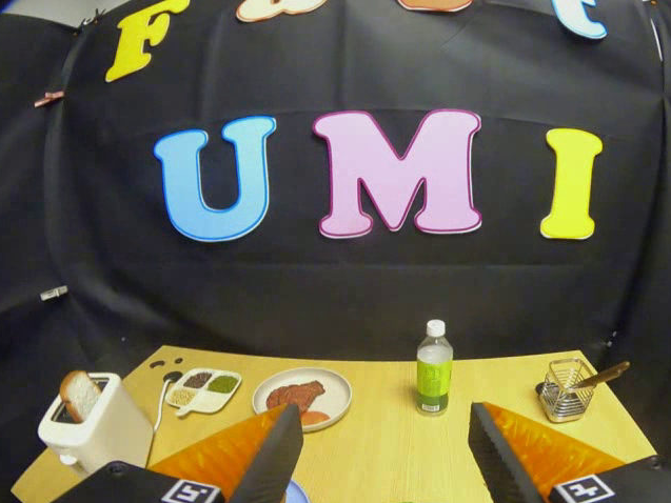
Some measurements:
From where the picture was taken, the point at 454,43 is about 62 centimetres away.
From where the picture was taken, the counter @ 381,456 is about 46 centimetres away.
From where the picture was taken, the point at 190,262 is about 86 centimetres away.
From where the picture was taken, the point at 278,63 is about 70 centimetres away.
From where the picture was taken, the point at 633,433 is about 33 centimetres away.
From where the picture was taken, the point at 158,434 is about 53 centimetres away.
